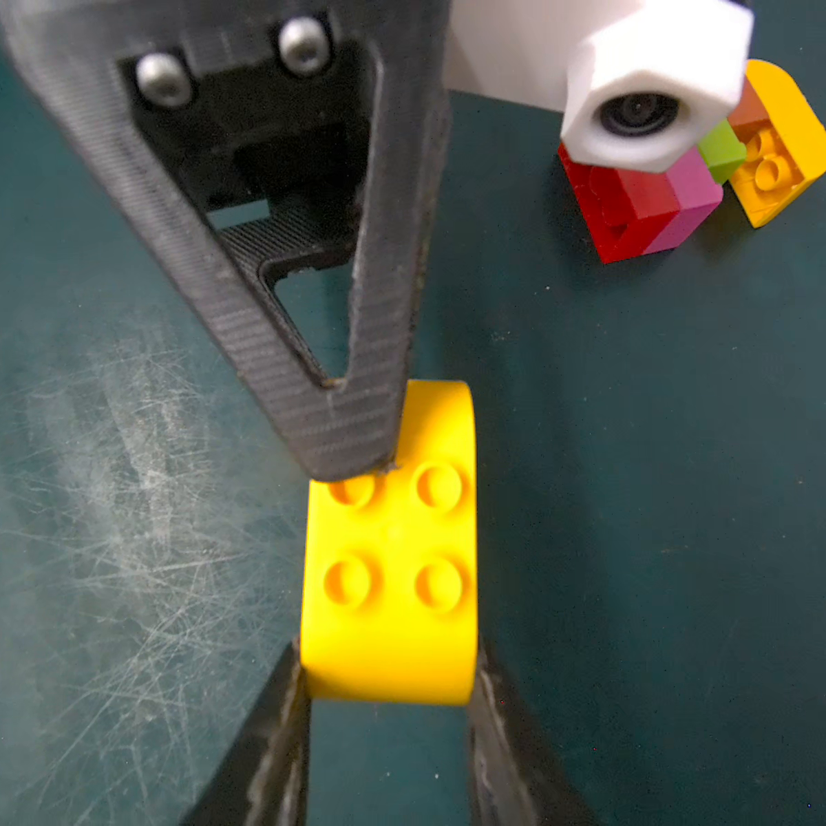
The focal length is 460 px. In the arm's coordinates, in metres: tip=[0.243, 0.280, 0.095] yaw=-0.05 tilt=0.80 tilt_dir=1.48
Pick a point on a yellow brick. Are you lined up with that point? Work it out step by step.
Yellow brick: pixel (392, 557)
Where the gripper would land if it went straight down: (375, 671)
Offset right in the picture: about 0.002 m
Offset up in the picture: about 0.020 m
Picture right, in the arm's axes = (cos(yaw), sin(yaw)) = (cos(-0.05), sin(-0.05)) = (0.999, -0.050)
Picture up, in the arm's axes = (-sin(yaw), cos(yaw)) = (0.050, 0.999)
Move = offset right * picture right + offset up * picture up = 0.002 * (0.999, -0.050) + 0.020 * (0.050, 0.999) = (0.003, 0.020) m
Target = tip + move = (0.243, 0.280) + (0.003, 0.020) = (0.246, 0.300) m
Length of the move = sqrt(0.003^2 + 0.020^2) = 0.02022 m
Lined up (within 0.02 m)? 0.02022 >= 0.02, so no
